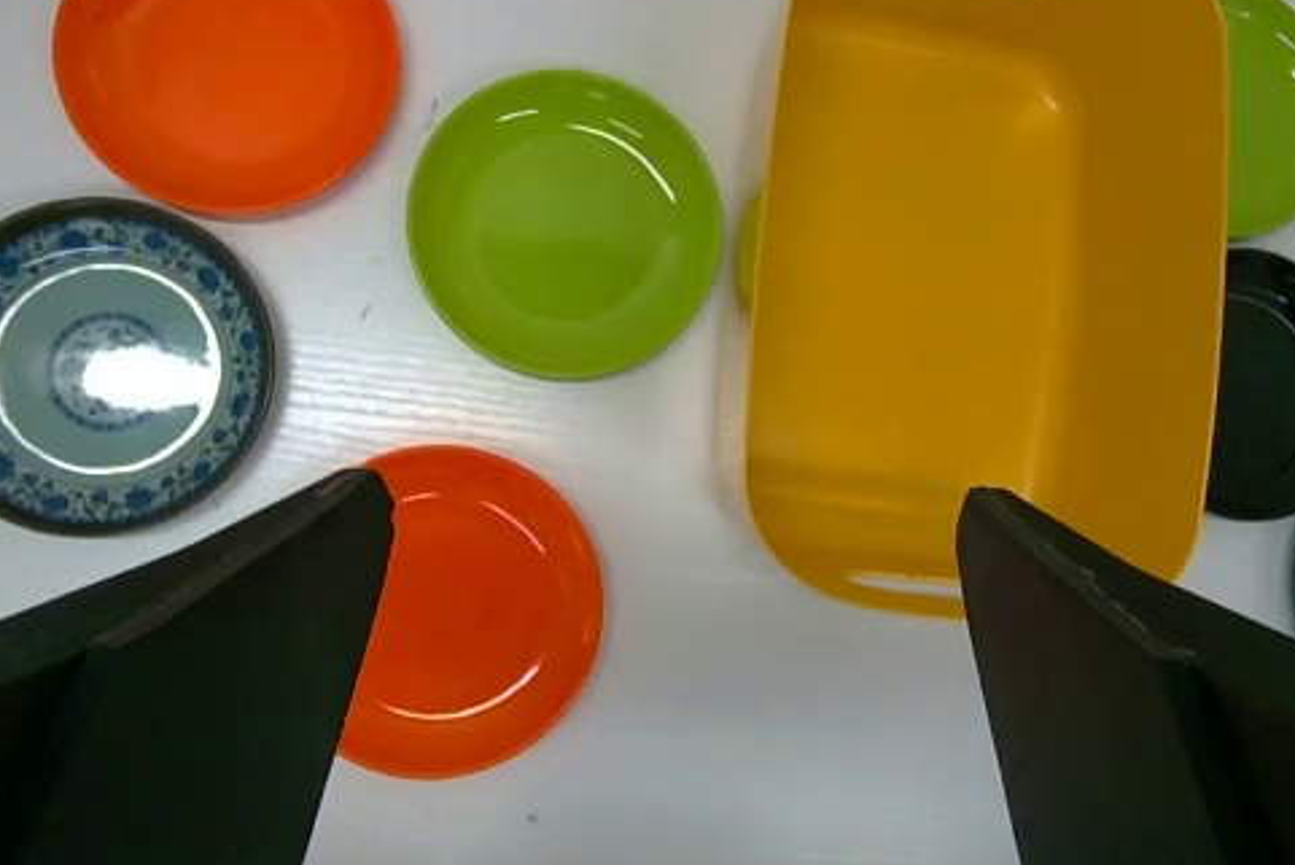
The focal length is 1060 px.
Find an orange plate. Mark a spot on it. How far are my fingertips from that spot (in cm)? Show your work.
Where the fingertips would meet: pixel (667, 500), depth ~ 14.9 cm
Orange plate: pixel (222, 33), depth ~ 49.7 cm
Forward = object depth - fingertip depth = 49.7 - 14.9 = 34.8 cm
Right of the fingertips ~ -22.5 cm
Down from the fingertips ~ -18.1 cm
Total distance = sqrt(forward**2 + right**2 + down**2) = sqrt(34.8**2 + (-22.5)**2 + (-18.1)**2) = 45.2 cm
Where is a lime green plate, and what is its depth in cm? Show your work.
Position in the image: (564, 211)
Edge pixels: (407, 225), (720, 225)
Apparent span = 720 - 407 = 313 px
Actual span ~ 15.0 cm
Distance = focal length * actual span / apparent span = 1060 * 15.0 / 313 = 50.8 cm
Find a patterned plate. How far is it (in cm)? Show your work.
Position in the image: (92, 343)
Edge pixels: (90, 200), (90, 532)
Apparent span = 532 - 200 = 332 px
Actual span ~ 14.9 cm
Distance = focal length * actual span / apparent span = 1060 * 14.9 / 332 = 47.6 cm
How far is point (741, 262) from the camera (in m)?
0.53
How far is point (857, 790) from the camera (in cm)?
53.2
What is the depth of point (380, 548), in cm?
15.1
